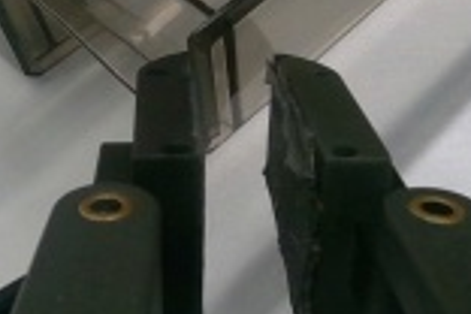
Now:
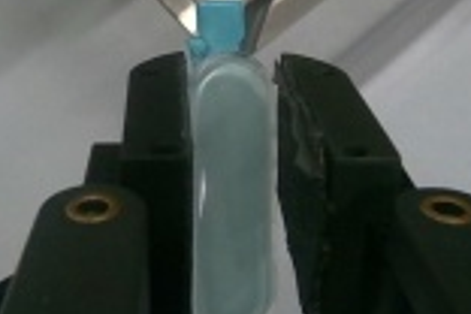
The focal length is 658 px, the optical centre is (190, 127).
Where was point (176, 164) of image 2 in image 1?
on the gripper
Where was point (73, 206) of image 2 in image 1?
on the gripper
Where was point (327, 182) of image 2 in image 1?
on the gripper
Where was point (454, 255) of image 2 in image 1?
on the gripper
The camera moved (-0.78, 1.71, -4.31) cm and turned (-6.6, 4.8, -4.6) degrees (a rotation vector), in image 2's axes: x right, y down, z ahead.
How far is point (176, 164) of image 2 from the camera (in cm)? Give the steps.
Same point in image 1: it moves with the camera, so can't triangulate
Estimated depth ≈ 8.2 cm
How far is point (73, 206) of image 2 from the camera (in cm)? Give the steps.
Same point in image 1: it moves with the camera, so can't triangulate
Estimated depth ≈ 7.7 cm
